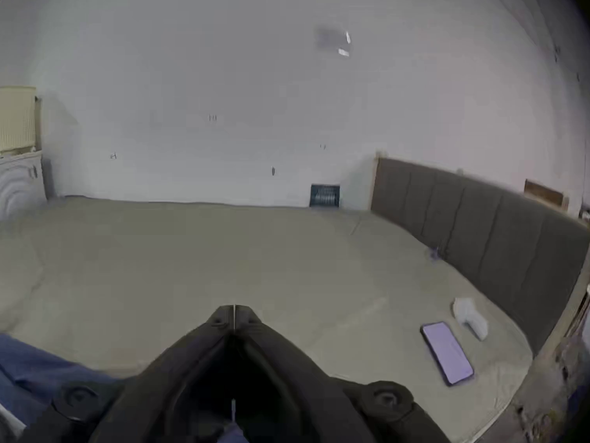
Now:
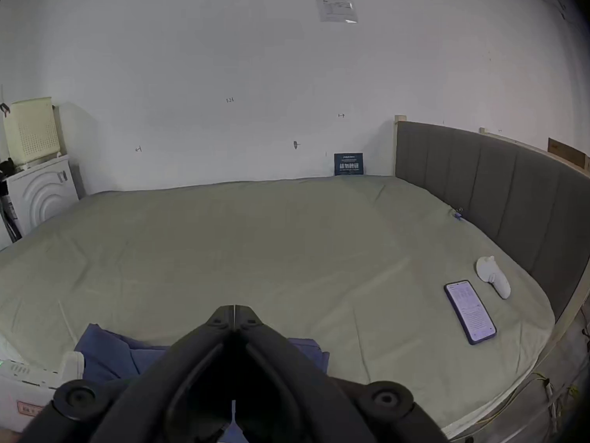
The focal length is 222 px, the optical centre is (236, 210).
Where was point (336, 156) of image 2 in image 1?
[313, 187]
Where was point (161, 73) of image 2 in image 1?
[149, 80]
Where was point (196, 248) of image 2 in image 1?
[161, 270]
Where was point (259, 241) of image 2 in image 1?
[229, 269]
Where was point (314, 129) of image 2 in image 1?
[295, 157]
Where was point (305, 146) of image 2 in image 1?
[283, 174]
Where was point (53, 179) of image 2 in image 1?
[23, 175]
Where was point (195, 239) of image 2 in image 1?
[161, 260]
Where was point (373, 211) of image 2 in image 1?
[349, 246]
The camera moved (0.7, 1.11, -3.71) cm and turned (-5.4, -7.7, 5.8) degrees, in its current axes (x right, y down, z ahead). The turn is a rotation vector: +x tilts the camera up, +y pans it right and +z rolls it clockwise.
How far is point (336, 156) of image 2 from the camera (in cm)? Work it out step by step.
Match in image 1: (313, 187)
Lens distortion: too large to triangulate
Depth ≈ 115.4 cm
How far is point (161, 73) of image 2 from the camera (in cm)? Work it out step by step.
Match in image 1: (149, 80)
Lens distortion: too large to triangulate
Depth ≈ 110.5 cm
